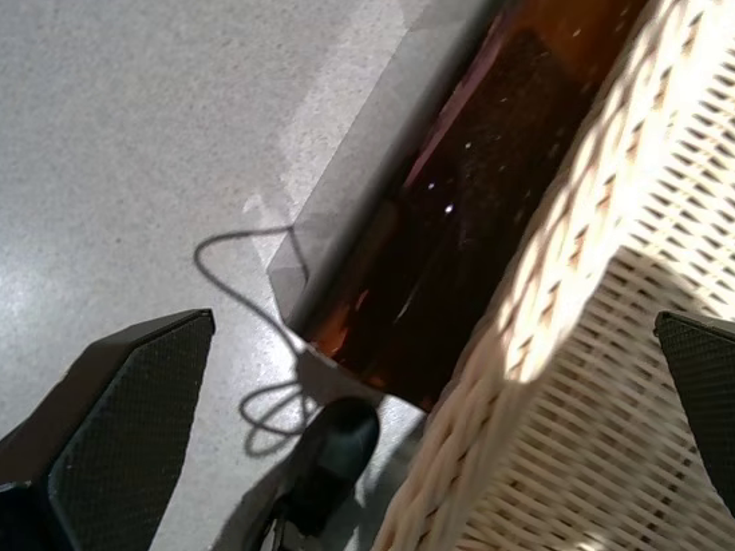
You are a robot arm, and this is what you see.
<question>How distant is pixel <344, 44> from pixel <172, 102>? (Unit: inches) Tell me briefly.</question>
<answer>From pixel <172, 102> to pixel <344, 44> it is 7.0 inches.</answer>
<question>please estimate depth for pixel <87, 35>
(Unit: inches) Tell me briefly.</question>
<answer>The camera sees pixel <87, 35> at a depth of 19.8 inches.</answer>
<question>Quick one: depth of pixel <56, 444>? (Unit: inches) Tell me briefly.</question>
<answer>The image puts pixel <56, 444> at a depth of 2.6 inches.</answer>
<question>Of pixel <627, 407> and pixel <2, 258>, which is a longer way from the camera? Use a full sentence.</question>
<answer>Comparing how far pixel <627, 407> and pixel <2, 258> are from the camera, the farther is pixel <2, 258>.</answer>
